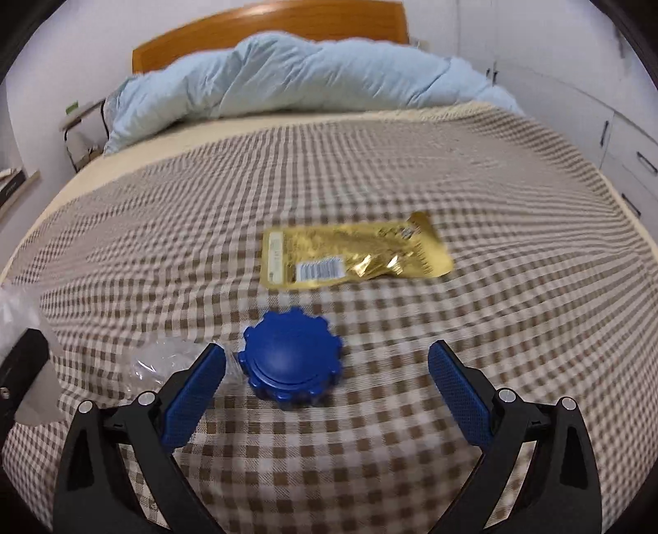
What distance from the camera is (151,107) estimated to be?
530 millimetres

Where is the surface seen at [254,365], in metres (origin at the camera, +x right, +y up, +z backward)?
(-0.035, -0.045, -0.112)

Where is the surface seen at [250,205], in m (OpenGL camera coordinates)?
(-0.074, 0.064, -0.229)

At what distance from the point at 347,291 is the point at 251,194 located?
154 millimetres

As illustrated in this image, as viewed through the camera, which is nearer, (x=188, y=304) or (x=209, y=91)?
(x=188, y=304)

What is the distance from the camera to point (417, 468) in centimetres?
8.6

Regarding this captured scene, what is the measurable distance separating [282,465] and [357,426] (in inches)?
1.59

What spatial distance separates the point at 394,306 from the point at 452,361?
2.46 inches

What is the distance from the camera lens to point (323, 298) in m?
0.154

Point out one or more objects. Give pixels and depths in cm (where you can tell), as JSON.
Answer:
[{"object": "rumpled pale-blue duvet", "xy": [287, 74], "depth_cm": 41.3}, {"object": "clear plastic bag", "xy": [16, 316]}, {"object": "crushed clear bottle", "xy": [164, 362]}, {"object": "brown-checked bedspread", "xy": [411, 173], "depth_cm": 25.7}, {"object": "gold foil packet", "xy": [353, 250], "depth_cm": 17.9}]

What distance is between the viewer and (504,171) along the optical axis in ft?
0.891

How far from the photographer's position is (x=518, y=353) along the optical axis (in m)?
0.116

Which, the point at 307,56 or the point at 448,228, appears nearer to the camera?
the point at 448,228

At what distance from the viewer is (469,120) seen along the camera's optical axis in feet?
1.344

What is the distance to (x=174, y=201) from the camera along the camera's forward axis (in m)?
0.259

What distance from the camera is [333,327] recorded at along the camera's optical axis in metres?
0.141

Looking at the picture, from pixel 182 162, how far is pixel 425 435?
1.568 ft

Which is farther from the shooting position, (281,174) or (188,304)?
(281,174)
